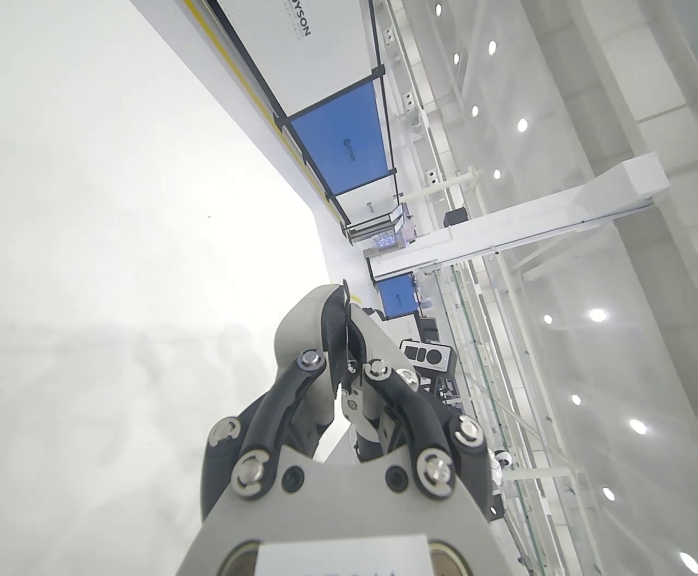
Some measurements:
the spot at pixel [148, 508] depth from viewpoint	16 centimeters
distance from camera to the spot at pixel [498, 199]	432 centimeters
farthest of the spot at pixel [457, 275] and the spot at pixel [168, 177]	the spot at pixel [457, 275]
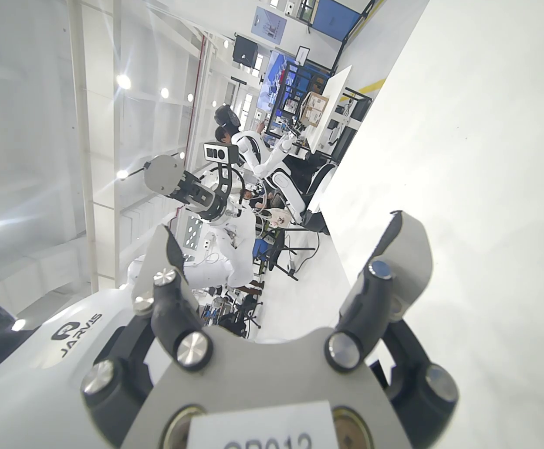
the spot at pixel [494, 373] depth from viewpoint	15 centimeters
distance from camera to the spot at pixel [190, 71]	480 centimeters
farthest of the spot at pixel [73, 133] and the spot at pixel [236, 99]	the spot at pixel [236, 99]
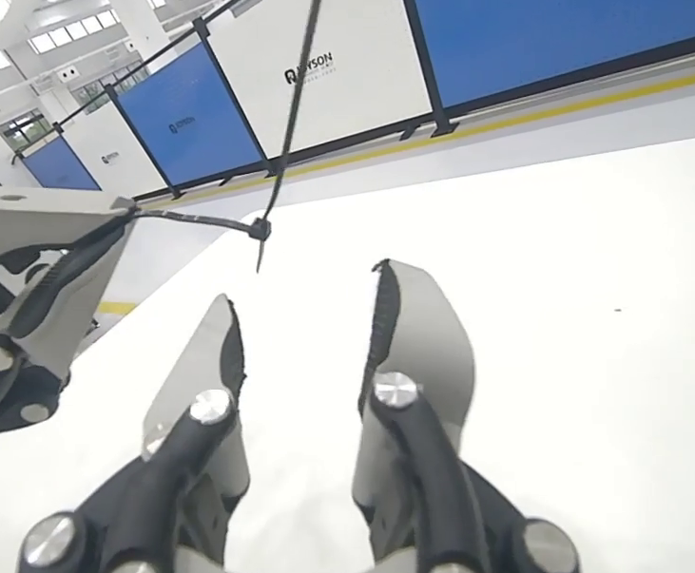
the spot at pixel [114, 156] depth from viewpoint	348 centimeters
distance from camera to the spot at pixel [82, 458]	35 centimeters
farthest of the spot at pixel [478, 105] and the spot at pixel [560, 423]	the spot at pixel [478, 105]
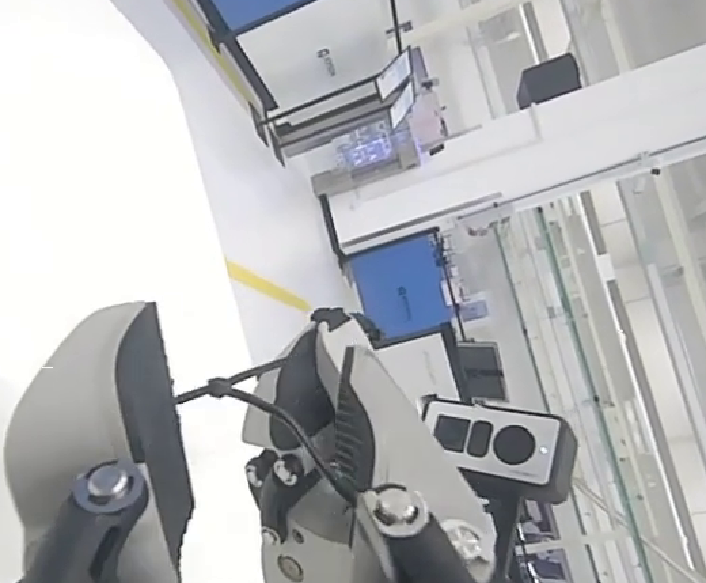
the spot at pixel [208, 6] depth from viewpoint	266 centimeters
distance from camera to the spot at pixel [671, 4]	457 centimeters
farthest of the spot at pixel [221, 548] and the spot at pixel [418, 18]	the spot at pixel [418, 18]
